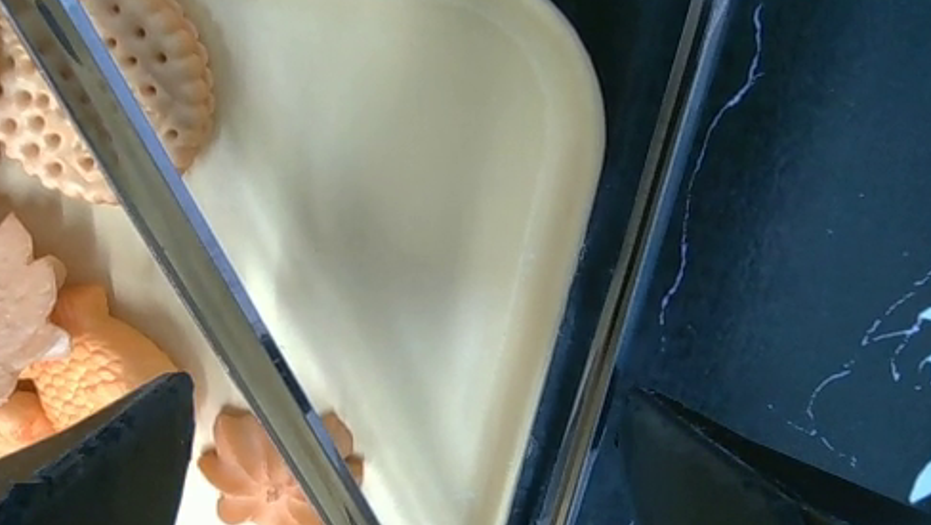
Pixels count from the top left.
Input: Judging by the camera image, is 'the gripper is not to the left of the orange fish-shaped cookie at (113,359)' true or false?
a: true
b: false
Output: a
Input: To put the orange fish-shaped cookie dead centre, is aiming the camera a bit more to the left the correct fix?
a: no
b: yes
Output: b
